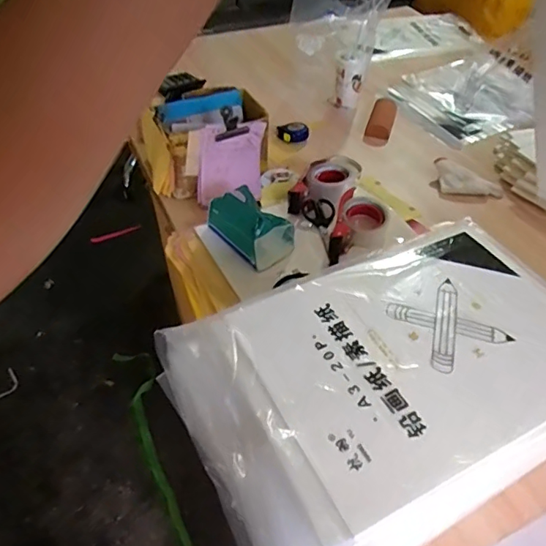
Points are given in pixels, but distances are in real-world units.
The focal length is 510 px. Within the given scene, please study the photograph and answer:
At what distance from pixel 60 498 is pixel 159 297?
733mm

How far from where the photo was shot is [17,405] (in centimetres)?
160.3

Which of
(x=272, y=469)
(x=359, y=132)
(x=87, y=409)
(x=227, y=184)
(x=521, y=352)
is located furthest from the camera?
(x=87, y=409)

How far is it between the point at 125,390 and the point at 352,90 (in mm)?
1065

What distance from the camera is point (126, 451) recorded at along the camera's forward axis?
4.713 ft

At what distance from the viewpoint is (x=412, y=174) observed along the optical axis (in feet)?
3.868

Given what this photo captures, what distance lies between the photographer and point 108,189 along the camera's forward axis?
2.023 meters

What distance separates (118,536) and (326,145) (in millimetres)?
1106

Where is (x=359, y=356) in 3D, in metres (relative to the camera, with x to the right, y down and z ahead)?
(0.102, 0.098, 0.608)

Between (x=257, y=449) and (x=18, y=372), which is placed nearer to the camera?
(x=257, y=449)

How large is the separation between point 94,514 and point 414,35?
1734mm

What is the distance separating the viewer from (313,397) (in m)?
0.567

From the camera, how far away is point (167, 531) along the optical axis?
1.301 metres

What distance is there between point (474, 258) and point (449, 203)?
42.4cm

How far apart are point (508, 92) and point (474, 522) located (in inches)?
45.36

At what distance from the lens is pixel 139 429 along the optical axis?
1465mm

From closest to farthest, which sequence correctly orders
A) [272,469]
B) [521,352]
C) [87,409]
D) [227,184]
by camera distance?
[272,469] → [521,352] → [227,184] → [87,409]

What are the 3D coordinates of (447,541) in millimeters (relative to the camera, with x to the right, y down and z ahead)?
(213, 329, 629)

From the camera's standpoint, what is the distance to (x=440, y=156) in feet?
3.980

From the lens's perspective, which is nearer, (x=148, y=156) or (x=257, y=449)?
(x=257, y=449)

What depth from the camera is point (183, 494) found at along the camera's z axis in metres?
1.351

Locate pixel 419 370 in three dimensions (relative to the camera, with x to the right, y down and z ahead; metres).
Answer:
(0.170, 0.113, 0.596)
